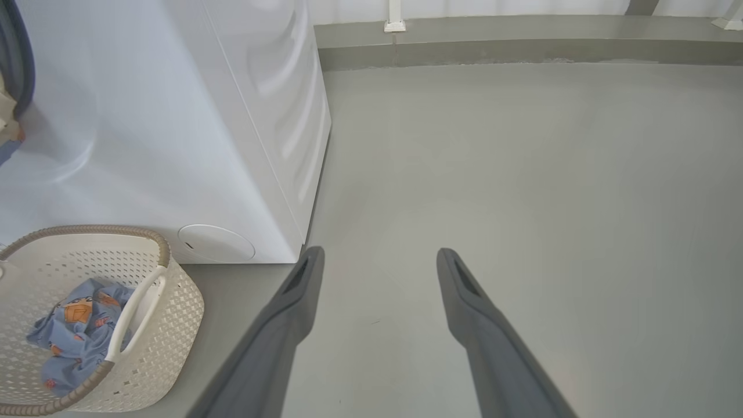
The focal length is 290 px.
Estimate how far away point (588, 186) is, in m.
0.474
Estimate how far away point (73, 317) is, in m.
0.329
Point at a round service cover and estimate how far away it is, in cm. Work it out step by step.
Pixel: (216, 243)
Endpoints: (178, 234), (253, 255)
Apparent size = sqrt((253 - 178)^2 + (255 - 234)^2) = 78 px
Real size ≈ 9.6 cm
Distance from the camera = focal length * real size / apparent size = 290 * 9.6 / 78 = 35.7 cm
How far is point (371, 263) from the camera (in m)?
0.421
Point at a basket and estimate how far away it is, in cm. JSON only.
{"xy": [175, 302], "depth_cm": 32.4}
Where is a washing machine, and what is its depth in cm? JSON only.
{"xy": [145, 146], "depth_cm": 25.4}
